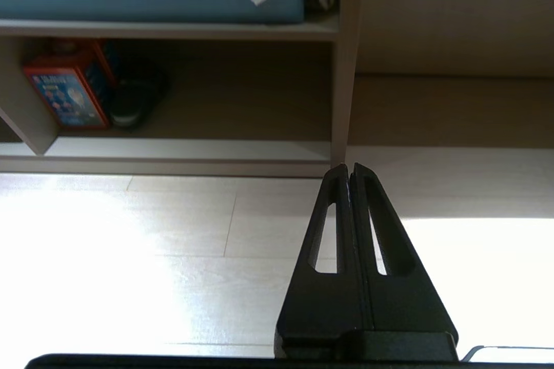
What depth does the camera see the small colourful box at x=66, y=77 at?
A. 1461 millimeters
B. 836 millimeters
B. 836 millimeters
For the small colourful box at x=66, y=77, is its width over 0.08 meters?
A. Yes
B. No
A. Yes
